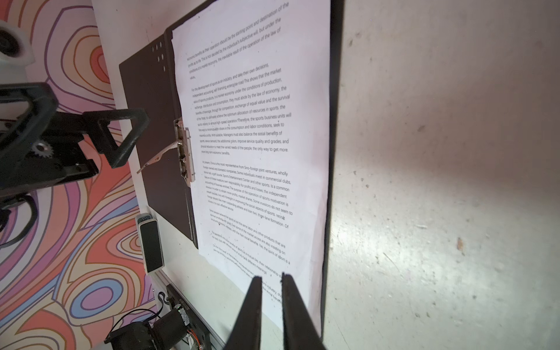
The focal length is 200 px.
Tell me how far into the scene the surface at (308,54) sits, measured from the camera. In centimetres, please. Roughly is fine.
14 centimetres

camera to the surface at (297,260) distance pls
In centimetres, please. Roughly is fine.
19 centimetres

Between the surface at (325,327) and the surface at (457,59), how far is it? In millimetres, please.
207 millimetres

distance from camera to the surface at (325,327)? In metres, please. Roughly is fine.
0.18 metres

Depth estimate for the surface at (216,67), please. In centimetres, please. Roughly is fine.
21 centimetres

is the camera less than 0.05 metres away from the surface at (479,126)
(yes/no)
No

